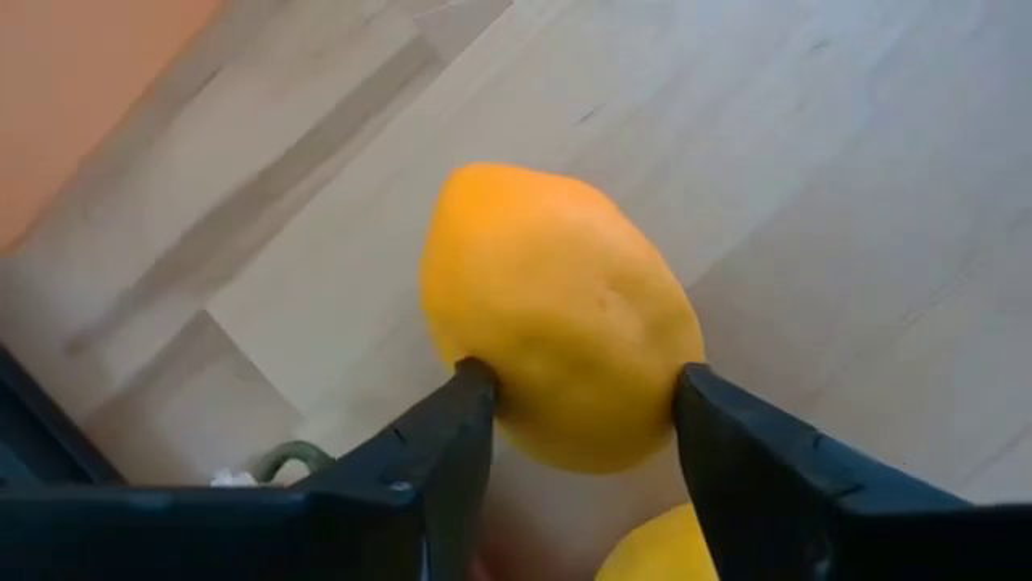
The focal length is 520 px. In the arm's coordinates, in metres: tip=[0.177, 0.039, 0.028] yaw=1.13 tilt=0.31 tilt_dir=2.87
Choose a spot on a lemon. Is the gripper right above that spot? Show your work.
Lemon: pixel (557, 315)
Spot straight below the gripper: (569, 387)
Offset right in the picture ≈ -0.003 m
Offset up in the picture ≈ 0.015 m
Picture right, in the arm's axes = (cos(yaw), sin(yaw)) = (cos(1.13), sin(1.13)) = (0.427, 0.904)
Picture up, in the arm's axes = (-sin(yaw), cos(yaw)) = (-0.904, 0.427)
Move = offset right × picture right + offset up × picture up = -0.003 × (0.427, 0.904) + 0.015 × (-0.904, 0.427) = (-0.015, 0.004) m
Goal = tip + move = (0.177, 0.039) + (-0.015, 0.004) = (0.162, 0.043) m
Distance to move = √((-0.015)² + 0.004²) = 0.016 m
Lined up (within 0.02 m)? 0.016 < 0.02, so yes
